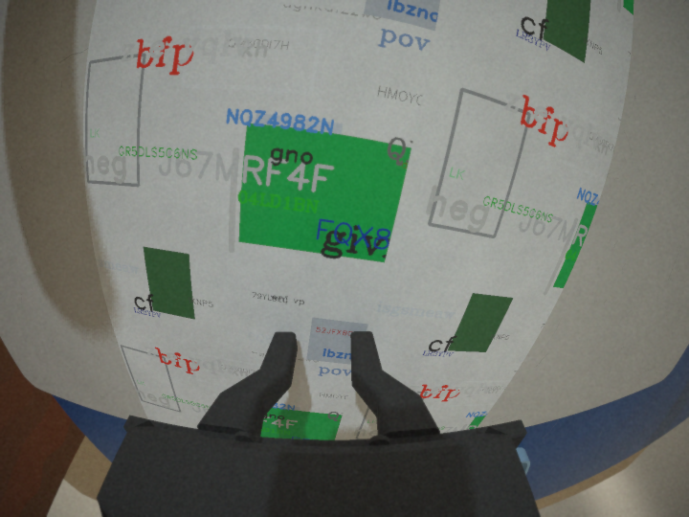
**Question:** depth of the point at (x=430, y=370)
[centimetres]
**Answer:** about 13.8 centimetres

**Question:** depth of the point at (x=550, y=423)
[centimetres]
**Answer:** about 18.0 centimetres

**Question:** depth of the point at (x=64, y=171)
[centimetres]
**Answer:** about 9.0 centimetres

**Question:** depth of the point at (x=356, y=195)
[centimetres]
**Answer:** about 10.0 centimetres

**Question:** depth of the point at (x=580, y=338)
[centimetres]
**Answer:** about 13.6 centimetres

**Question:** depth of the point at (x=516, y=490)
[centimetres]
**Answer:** about 4.7 centimetres

